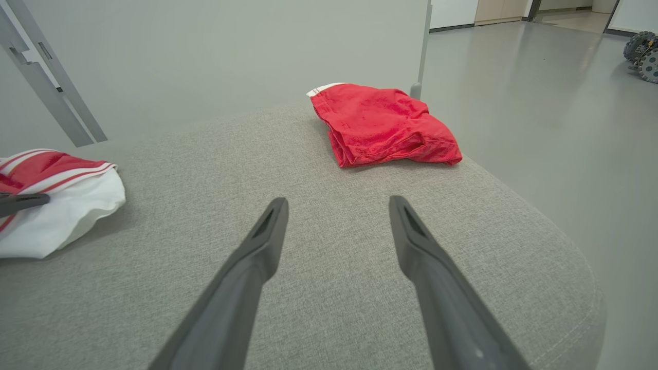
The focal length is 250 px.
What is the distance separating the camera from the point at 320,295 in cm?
18.3

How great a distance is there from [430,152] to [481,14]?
4206 millimetres

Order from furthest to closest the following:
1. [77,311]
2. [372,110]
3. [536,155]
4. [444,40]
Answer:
1. [444,40]
2. [536,155]
3. [372,110]
4. [77,311]

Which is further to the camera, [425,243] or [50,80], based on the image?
[50,80]

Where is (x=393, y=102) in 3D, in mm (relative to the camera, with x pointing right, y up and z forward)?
(88, 109, 342)

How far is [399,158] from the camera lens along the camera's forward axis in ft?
0.932

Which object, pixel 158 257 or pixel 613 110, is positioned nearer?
pixel 158 257

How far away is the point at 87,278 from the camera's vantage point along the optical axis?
19.5 centimetres

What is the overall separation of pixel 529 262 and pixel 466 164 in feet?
0.429

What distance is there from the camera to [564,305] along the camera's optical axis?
0.172 m

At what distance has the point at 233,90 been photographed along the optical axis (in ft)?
2.299

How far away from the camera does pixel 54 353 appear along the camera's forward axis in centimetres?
15.6

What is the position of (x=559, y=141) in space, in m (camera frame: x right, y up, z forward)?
(1.314, 0.238, 1.403)

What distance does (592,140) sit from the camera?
135.6 centimetres

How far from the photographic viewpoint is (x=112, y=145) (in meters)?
0.378

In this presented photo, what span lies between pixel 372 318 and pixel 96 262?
0.744 feet

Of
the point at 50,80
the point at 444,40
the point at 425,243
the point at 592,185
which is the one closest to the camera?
the point at 425,243

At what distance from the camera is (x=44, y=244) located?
0.675ft

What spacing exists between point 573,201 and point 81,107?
66.63 inches

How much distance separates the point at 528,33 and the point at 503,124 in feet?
8.441

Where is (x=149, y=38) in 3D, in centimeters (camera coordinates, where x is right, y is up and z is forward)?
(-41.2, 33.7, 57.5)

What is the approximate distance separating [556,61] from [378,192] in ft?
10.429
